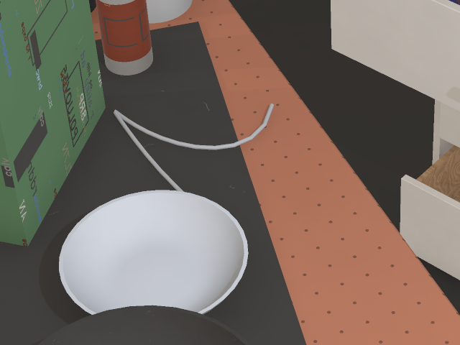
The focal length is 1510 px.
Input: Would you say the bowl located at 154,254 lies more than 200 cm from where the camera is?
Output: No.
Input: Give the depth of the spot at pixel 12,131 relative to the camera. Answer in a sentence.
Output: The spot at pixel 12,131 sits about 111 cm away.
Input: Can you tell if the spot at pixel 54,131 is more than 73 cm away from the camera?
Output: Yes.
